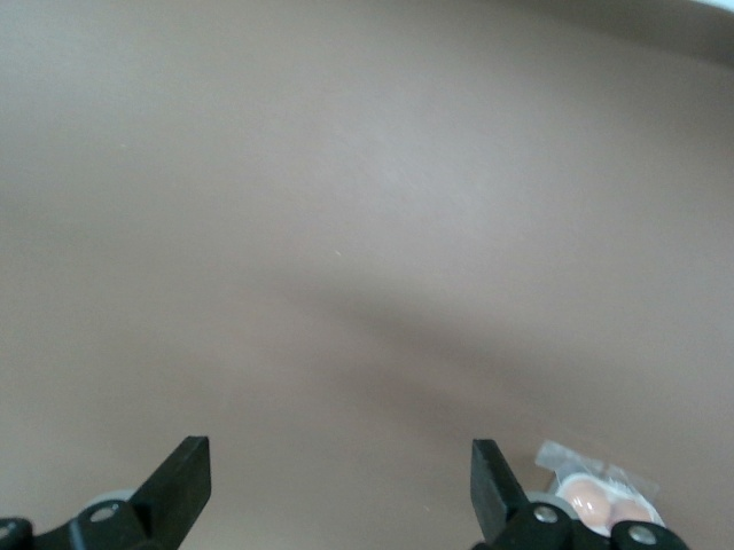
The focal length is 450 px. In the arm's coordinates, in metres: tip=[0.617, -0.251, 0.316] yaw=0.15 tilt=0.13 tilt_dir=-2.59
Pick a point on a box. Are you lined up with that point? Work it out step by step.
Box: at (596, 500)
Spot straight below the gripper: (398, 295)
Error right in the image ~ 0.201 m
Error up in the image ~ -0.200 m
Image right, in the arm's axes = (cos(yaw), sin(yaw)) = (cos(0.15), sin(0.15)) = (0.989, 0.149)
Image up, in the arm's axes = (-sin(yaw), cos(yaw)) = (-0.149, 0.989)
Move = error right * image right + error up * image up = 0.201 * (0.989, 0.149) + (-0.200) * (-0.149, 0.989) = (0.229, -0.168) m
Goal = tip + move = (0.617, -0.251) + (0.229, -0.168) = (0.846, -0.419) m
Length of the move = sqrt(0.229**2 + (-0.168)**2) = 0.284 m
Lined up (within 0.02 m)? 0.284 >= 0.02, so no
